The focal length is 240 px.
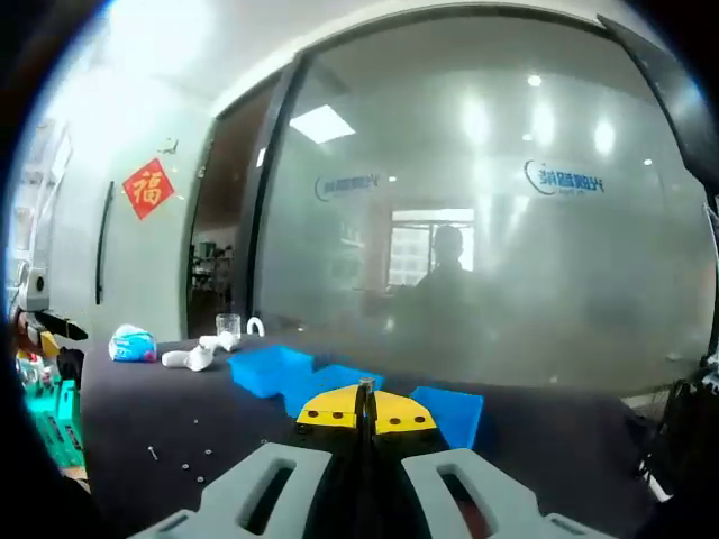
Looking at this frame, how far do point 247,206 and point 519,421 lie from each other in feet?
3.621

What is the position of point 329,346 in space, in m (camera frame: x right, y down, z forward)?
(-0.134, 0.215, 0.708)

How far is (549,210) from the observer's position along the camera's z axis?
0.443m

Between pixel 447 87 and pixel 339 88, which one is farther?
pixel 339 88

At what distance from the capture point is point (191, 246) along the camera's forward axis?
1.342 meters

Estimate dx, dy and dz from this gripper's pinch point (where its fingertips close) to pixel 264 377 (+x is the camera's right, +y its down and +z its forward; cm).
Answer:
(-20.7, 12.7, 24.3)

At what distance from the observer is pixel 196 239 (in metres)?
1.314

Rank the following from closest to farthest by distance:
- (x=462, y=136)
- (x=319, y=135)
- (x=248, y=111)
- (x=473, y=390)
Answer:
1. (x=473, y=390)
2. (x=462, y=136)
3. (x=319, y=135)
4. (x=248, y=111)

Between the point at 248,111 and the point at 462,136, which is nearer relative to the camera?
the point at 462,136

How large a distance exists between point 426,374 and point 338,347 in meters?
0.274

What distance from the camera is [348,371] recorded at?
454 millimetres

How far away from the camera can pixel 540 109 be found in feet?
1.404

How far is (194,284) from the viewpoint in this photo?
4.357 ft

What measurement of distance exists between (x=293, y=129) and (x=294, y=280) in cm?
64.9

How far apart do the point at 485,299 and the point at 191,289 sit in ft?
5.788

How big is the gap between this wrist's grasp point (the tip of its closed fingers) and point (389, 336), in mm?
505

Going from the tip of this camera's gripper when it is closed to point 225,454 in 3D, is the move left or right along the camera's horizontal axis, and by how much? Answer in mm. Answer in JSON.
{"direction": "left", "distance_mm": 201}

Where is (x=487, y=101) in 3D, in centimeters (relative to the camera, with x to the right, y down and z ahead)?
(33.6, -51.9, 50.1)

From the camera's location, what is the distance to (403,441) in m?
0.064

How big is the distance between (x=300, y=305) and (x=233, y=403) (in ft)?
1.509

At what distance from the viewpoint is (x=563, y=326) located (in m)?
0.422

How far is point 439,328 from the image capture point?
56.2 cm

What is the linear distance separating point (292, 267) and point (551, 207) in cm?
79.8

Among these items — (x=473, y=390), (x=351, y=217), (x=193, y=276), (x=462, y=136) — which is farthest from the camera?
(x=193, y=276)

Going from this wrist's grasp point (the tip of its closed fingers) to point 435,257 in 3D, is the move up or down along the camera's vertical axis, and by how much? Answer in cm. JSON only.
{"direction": "up", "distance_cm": 10.3}

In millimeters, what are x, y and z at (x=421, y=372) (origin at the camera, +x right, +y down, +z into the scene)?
(127, 247, 575)
